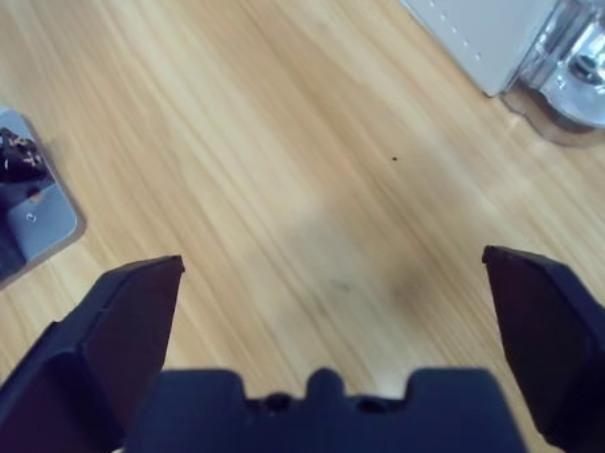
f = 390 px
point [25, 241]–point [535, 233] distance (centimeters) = 32.8
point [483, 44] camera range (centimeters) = 24.4
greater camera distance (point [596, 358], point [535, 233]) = point [535, 233]
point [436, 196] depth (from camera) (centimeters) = 25.4
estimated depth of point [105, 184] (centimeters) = 28.1
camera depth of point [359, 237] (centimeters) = 25.1
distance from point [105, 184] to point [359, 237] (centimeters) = 17.7
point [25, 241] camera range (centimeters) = 26.7
